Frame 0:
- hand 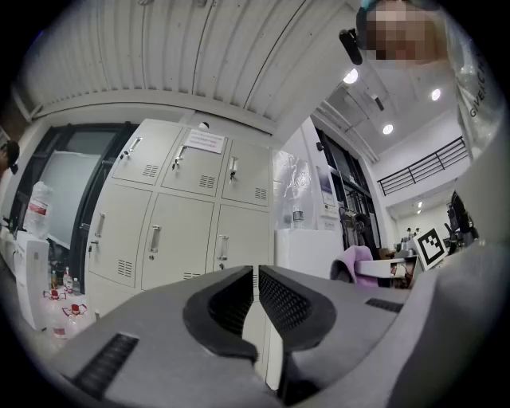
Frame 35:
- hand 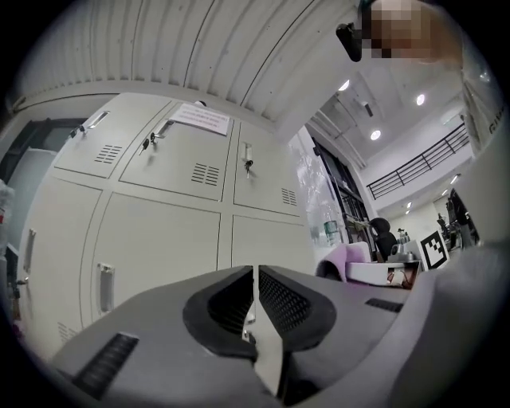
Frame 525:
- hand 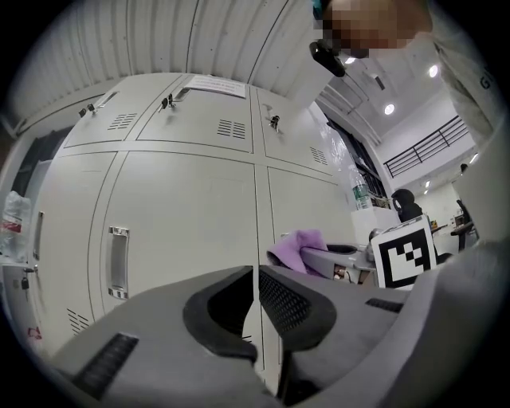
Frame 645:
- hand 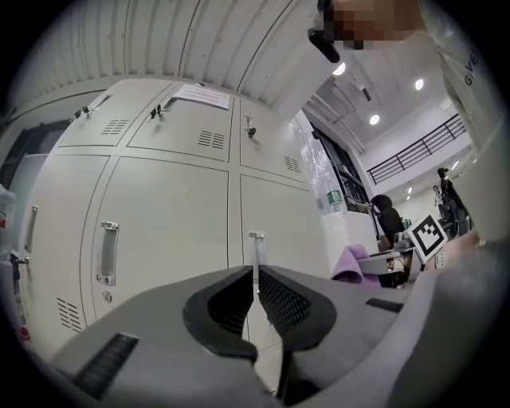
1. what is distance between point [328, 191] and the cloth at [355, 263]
Estimated: 43.9 centimetres.
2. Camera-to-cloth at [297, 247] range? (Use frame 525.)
Roughly 19.7 centimetres from the viewpoint.
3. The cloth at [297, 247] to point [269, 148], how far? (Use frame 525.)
Straight line: 23.7 centimetres.
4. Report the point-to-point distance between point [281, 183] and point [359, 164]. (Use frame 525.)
My estimate is 354.4 centimetres.
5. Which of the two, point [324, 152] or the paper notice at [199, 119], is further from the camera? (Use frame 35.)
My answer is point [324, 152].
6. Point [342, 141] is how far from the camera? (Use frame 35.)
It's about 357.7 centimetres away.
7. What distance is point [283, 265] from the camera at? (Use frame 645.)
26.7 centimetres from the camera.
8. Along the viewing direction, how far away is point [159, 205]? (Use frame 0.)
Point [159, 205] sits about 45.7 centimetres away.
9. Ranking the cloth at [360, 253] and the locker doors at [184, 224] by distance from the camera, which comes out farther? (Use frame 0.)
I think the locker doors.
